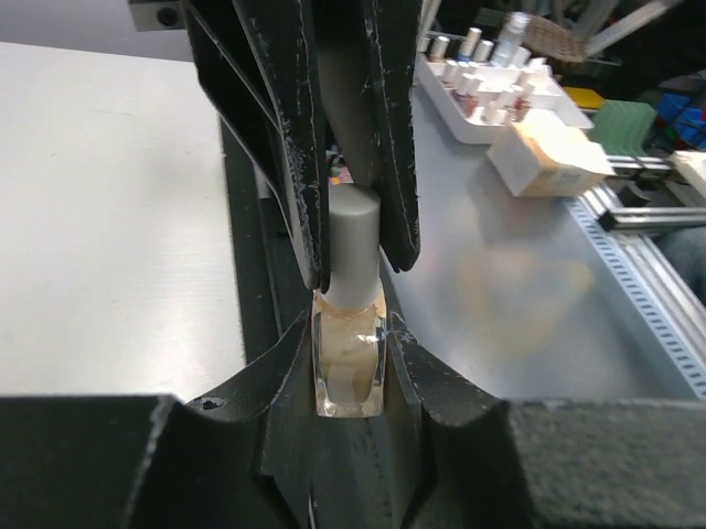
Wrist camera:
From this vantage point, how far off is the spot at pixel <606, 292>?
57.1 cm
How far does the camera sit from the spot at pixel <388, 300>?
46.4 cm
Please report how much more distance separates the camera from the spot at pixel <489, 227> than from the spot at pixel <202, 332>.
19.2 cm
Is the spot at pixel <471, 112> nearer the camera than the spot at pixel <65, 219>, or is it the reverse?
The spot at pixel <65, 219>
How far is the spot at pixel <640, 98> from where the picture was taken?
277.7 cm
